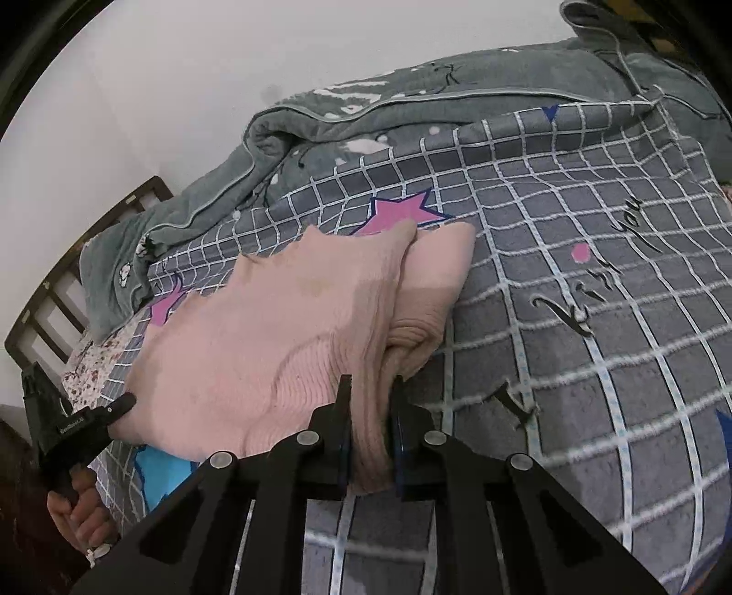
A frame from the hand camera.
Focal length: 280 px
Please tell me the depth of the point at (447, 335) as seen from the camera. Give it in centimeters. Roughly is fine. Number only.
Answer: 17
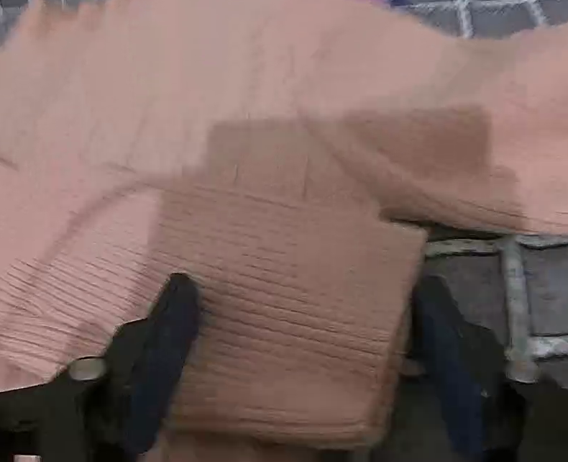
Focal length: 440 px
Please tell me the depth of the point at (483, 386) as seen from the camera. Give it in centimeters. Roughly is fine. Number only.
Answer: 7
